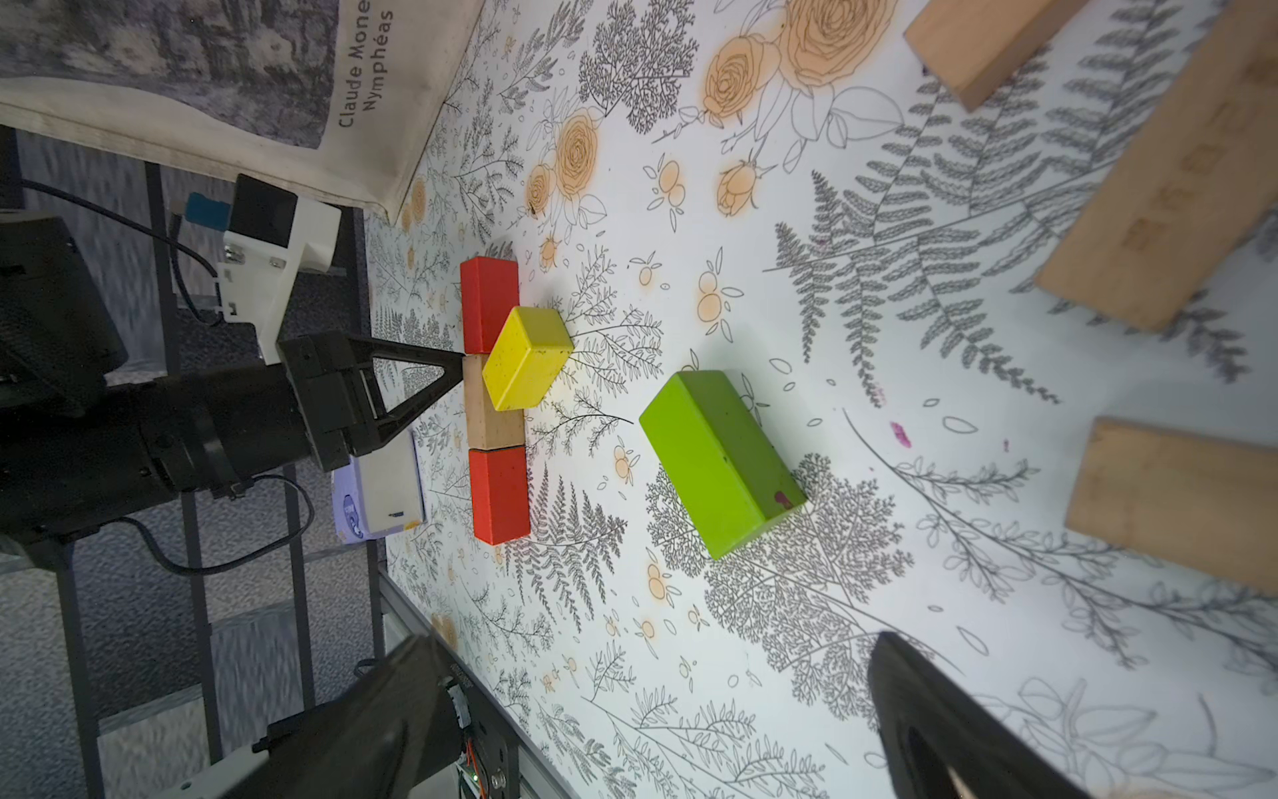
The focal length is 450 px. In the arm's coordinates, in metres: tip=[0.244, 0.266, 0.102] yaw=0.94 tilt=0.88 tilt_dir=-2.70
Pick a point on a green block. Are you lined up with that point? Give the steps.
Green block: pixel (739, 489)
Where the gripper would land if it went straight down: (840, 540)
Gap right in the picture ~ -0.022 m
Gap up in the picture ~ 0.018 m
Picture right, in the arm's axes = (cos(yaw), sin(yaw)) = (cos(0.94), sin(0.94)) = (0.590, 0.808)
Picture up, in the arm's axes = (-sin(yaw), cos(yaw)) = (-0.808, 0.590)
Move = gap right * picture right + gap up * picture up = -0.022 * (0.590, 0.808) + 0.018 * (-0.808, 0.590) = (-0.028, -0.007) m
Target = tip + move = (0.244, 0.266) + (-0.028, -0.007) = (0.216, 0.259) m
Length of the move = sqrt((-0.028)**2 + (-0.007)**2) = 0.029 m
Lined up (within 0.02 m)? 0.029 >= 0.02, so no
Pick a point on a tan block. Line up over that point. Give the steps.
Tan block: pixel (494, 428)
Where the gripper would land if it went straight down: (840, 540)
Gap right in the picture ~ -0.224 m
Gap up in the picture ~ 0.016 m
Picture right, in the arm's axes = (cos(yaw), sin(yaw)) = (cos(0.94), sin(0.94)) = (0.590, 0.808)
Picture up, in the arm's axes = (-sin(yaw), cos(yaw)) = (-0.808, 0.590)
Move = gap right * picture right + gap up * picture up = -0.224 * (0.590, 0.808) + 0.016 * (-0.808, 0.590) = (-0.145, -0.172) m
Target = tip + move = (0.244, 0.266) + (-0.145, -0.172) = (0.099, 0.094) m
Length of the move = sqrt((-0.145)**2 + (-0.172)**2) = 0.225 m
Already lined up (within 0.02 m)? 0.225 >= 0.02, so no
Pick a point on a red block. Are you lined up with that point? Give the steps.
Red block: pixel (490, 278)
Where the gripper would land if it went straight down: (840, 540)
Gap right in the picture ~ -0.225 m
Gap up in the picture ~ 0.109 m
Picture right, in the arm's axes = (cos(yaw), sin(yaw)) = (cos(0.94), sin(0.94)) = (0.590, 0.808)
Picture up, in the arm's axes = (-sin(yaw), cos(yaw)) = (-0.808, 0.590)
Move = gap right * picture right + gap up * picture up = -0.225 * (0.590, 0.808) + 0.109 * (-0.808, 0.590) = (-0.221, -0.117) m
Target = tip + move = (0.244, 0.266) + (-0.221, -0.117) = (0.023, 0.149) m
Length of the move = sqrt((-0.221)**2 + (-0.117)**2) = 0.250 m
Lined up (within 0.02 m)? 0.250 >= 0.02, so no
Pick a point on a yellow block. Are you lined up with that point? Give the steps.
Yellow block: pixel (534, 345)
Where the gripper would land if it went straight down: (840, 540)
Gap right in the picture ~ -0.162 m
Gap up in the picture ~ 0.067 m
Picture right, in the arm's axes = (cos(yaw), sin(yaw)) = (cos(0.94), sin(0.94)) = (0.590, 0.808)
Picture up, in the arm's axes = (-sin(yaw), cos(yaw)) = (-0.808, 0.590)
Move = gap right * picture right + gap up * picture up = -0.162 * (0.590, 0.808) + 0.067 * (-0.808, 0.590) = (-0.150, -0.091) m
Target = tip + move = (0.244, 0.266) + (-0.150, -0.091) = (0.094, 0.175) m
Length of the move = sqrt((-0.150)**2 + (-0.091)**2) = 0.175 m
Lined up (within 0.02 m)? 0.175 >= 0.02, so no
